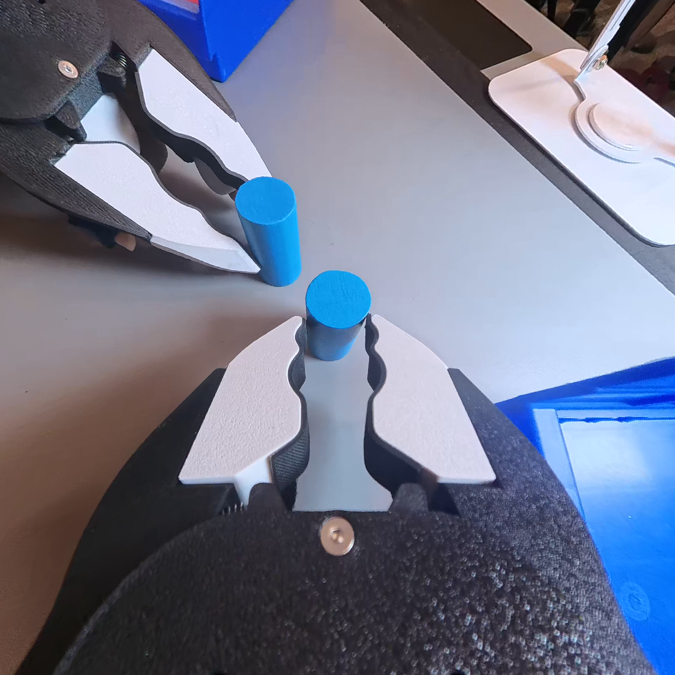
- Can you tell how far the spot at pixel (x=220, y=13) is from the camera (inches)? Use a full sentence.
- As far as I can tell, the spot at pixel (x=220, y=13) is 8.3 inches from the camera.
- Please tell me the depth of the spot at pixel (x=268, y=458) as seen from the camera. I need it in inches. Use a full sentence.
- The depth of the spot at pixel (x=268, y=458) is 2.6 inches.
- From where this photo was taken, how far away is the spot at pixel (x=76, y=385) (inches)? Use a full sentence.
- The spot at pixel (x=76, y=385) appears at a camera distance of 6.3 inches.
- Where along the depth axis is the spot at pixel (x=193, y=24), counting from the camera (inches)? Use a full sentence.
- Measured from the camera, the spot at pixel (x=193, y=24) is 7.9 inches away.
